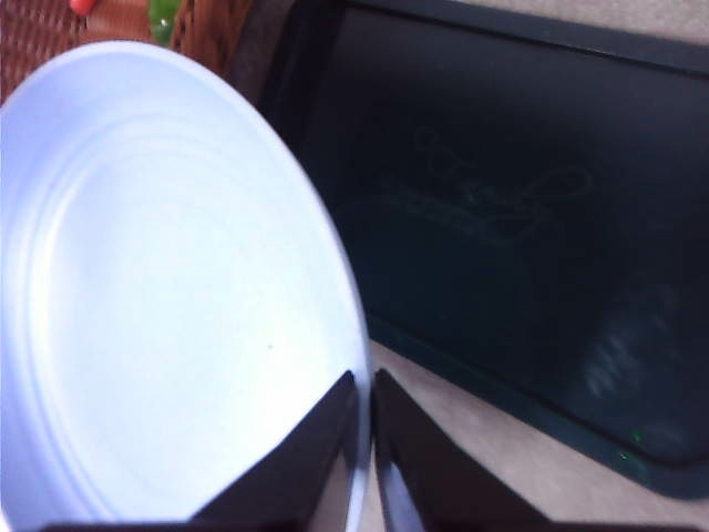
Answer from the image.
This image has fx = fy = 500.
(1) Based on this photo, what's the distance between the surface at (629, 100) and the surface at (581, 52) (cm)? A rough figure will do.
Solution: Best guess: 3 centimetres.
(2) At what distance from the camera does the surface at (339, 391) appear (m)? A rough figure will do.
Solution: I'd say 0.11 metres.
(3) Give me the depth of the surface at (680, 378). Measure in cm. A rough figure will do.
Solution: 19 centimetres from the camera.
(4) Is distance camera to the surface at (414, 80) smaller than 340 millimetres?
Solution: Yes
